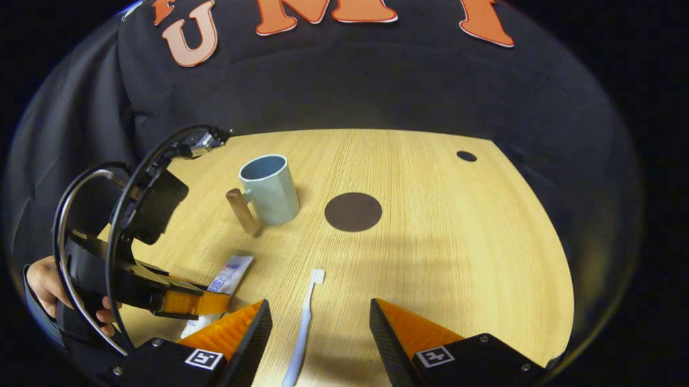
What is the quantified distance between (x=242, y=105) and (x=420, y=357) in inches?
30.31

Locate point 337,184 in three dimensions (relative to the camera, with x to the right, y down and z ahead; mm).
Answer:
(-14, -20, 430)

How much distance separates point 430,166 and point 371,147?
16.5cm

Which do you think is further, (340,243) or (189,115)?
(189,115)

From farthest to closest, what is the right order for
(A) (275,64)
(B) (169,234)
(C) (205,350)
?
1. (A) (275,64)
2. (B) (169,234)
3. (C) (205,350)

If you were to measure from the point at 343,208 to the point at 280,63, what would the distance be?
48.6 centimetres

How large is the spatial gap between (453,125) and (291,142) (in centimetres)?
48.9

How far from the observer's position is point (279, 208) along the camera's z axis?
0.328 meters

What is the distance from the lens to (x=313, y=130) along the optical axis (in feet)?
2.189

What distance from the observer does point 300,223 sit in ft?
1.150

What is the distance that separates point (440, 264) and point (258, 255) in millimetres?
270

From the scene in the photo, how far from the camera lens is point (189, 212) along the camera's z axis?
0.390 metres

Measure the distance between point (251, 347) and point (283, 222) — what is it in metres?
0.280

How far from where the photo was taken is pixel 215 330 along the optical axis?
7.8 cm

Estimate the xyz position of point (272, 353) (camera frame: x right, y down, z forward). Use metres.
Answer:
(-0.077, 0.208, 0.171)

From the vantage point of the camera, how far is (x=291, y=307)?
0.744 feet

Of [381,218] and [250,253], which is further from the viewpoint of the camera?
[381,218]

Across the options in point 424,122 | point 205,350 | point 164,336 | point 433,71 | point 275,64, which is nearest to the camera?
point 205,350

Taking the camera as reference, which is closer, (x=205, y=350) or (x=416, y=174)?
(x=205, y=350)

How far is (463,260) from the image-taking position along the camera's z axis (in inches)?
10.53

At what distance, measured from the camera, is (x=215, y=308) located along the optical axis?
0.180 m

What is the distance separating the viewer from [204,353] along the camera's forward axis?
1.96 inches

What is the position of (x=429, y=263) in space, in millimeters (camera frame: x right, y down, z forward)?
(122, 108, 271)
